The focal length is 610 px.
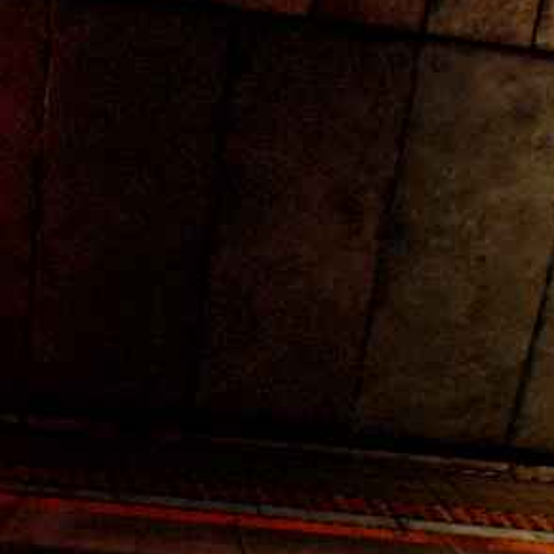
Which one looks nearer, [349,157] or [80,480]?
[80,480]

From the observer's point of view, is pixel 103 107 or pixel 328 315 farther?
pixel 328 315

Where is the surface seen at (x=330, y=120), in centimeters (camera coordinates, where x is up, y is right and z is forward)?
(170, 53, 723)

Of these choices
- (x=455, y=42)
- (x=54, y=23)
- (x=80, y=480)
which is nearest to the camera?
(x=80, y=480)

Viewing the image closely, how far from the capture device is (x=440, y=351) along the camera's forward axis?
25.4 ft

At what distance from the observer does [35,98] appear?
6.63m

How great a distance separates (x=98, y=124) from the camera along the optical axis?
675 cm

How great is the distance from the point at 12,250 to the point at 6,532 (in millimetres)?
3351

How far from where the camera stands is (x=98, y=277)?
690 cm

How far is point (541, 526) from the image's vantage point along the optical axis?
6.46m

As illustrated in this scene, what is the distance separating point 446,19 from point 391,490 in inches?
202

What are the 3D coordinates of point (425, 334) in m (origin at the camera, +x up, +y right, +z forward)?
(-0.73, 1.73, 7.69)

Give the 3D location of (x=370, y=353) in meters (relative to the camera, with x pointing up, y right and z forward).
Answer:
(-0.96, 1.08, 7.59)

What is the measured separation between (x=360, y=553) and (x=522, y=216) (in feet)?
14.6

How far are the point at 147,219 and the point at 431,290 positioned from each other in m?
3.46

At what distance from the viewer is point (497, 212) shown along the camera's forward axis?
25.2 ft

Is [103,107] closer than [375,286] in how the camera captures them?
Yes

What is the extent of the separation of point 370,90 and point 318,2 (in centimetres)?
107

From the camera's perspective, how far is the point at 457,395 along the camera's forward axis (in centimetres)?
785

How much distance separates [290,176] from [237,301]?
5.08 feet

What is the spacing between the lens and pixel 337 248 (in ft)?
24.3

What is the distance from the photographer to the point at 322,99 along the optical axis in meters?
7.19

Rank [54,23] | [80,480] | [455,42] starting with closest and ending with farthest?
[80,480] < [54,23] < [455,42]
